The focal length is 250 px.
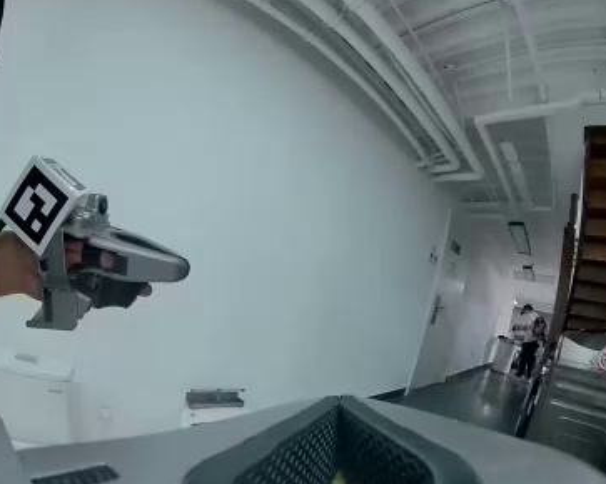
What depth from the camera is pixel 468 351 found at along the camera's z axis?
11.107ft

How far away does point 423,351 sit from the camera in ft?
7.918

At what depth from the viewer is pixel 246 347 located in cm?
131.2

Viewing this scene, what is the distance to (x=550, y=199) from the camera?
2165 mm

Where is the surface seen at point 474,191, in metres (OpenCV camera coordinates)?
(2.105, -0.694, 2.704)

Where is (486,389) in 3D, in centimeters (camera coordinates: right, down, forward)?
(270.6, 216.6, 274.6)

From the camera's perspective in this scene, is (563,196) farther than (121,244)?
Yes

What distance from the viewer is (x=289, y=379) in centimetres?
146.2

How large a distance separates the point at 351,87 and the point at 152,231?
1580 millimetres

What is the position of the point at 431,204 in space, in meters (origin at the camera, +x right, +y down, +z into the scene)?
(1.274, -0.405, 2.332)

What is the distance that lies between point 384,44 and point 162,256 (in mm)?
1557

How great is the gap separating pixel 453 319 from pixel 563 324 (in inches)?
54.29

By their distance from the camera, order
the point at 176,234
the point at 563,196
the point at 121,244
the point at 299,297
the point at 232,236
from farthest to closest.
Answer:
the point at 563,196, the point at 299,297, the point at 232,236, the point at 176,234, the point at 121,244

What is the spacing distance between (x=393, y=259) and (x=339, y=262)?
59.7cm

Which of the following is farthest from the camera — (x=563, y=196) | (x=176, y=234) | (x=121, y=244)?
(x=563, y=196)

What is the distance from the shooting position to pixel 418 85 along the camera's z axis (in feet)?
4.496

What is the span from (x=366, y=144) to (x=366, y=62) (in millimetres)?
570

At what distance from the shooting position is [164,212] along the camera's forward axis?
3.609 ft

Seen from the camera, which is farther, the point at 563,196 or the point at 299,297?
the point at 563,196

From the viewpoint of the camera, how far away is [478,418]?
181.2 centimetres

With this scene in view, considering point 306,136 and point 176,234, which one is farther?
point 306,136

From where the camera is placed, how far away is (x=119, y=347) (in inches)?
38.00

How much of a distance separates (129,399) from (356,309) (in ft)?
4.925
